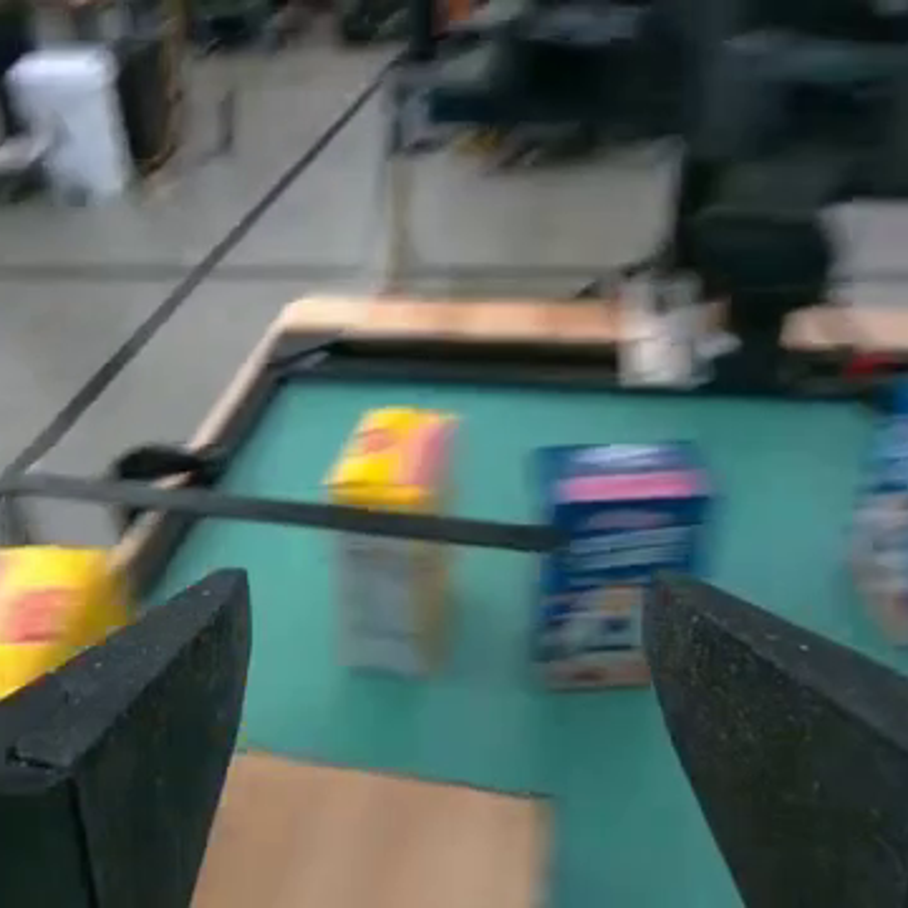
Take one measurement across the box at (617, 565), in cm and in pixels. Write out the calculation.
Physical span ≈ 6.8 cm
Opposite edges: (544, 565), (698, 567)
Span in pixels = √((698 - 544)² + (567 - 565)²) = 154 px
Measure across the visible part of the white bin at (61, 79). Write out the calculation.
Physical span ≈ 41.6 cm
Opposite edges: (34, 131), (119, 116)
Span in pixels = √((119 - 34)² + (131 - 116)²) = 86 px
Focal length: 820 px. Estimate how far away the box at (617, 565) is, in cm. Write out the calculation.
Depth = focal length × physical span / span in pixels = 820 × 6.8 / 154 = 36.2 cm
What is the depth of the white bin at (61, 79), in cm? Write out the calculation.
Depth = focal length × physical span / span in pixels = 820 × 41.6 / 86 = 396.7 cm
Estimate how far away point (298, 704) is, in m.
0.414
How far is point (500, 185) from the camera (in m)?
3.573
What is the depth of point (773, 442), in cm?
55.3
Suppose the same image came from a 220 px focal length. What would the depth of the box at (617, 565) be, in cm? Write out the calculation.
Depth = focal length × physical span / span in pixels = 220 × 6.8 / 154 = 9.7 cm
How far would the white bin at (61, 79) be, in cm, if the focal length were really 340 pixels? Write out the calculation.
Depth = focal length × physical span / span in pixels = 340 × 41.6 / 86 = 164.5 cm
